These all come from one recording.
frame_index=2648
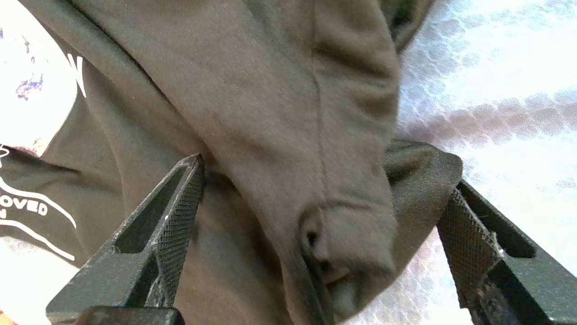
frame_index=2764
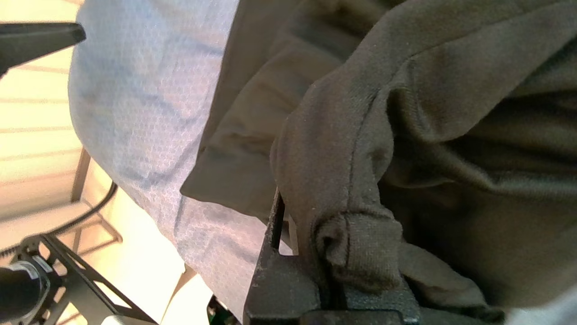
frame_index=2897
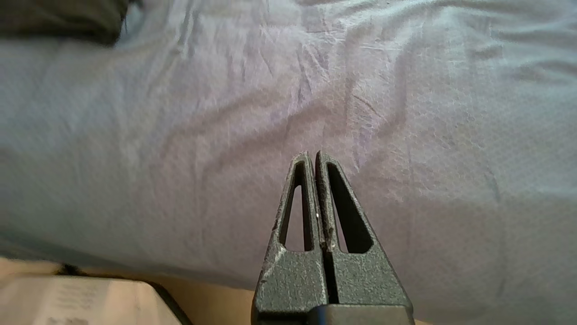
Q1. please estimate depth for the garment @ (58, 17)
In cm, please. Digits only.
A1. 32.7

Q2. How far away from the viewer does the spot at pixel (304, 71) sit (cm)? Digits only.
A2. 35.6

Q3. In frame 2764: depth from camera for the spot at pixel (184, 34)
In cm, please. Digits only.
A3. 25.7

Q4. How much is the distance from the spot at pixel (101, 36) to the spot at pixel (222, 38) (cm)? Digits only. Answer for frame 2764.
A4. 19.9

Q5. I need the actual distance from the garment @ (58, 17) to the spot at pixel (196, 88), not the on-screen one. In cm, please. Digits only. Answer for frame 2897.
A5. 17.6

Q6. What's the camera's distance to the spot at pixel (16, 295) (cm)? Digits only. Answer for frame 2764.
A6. 44.8

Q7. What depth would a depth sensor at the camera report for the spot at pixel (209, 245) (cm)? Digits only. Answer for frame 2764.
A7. 28.1

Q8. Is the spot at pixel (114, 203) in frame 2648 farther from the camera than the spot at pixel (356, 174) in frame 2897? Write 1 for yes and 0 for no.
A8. 0

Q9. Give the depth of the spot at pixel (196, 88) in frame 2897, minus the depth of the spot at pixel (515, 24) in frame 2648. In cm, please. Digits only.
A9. 21.2

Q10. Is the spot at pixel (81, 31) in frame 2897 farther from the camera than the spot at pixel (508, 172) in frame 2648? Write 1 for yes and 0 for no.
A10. 1

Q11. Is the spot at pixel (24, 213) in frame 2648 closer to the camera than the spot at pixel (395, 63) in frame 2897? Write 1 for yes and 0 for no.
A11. 1

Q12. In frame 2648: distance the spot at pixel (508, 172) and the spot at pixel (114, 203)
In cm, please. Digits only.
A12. 17.6

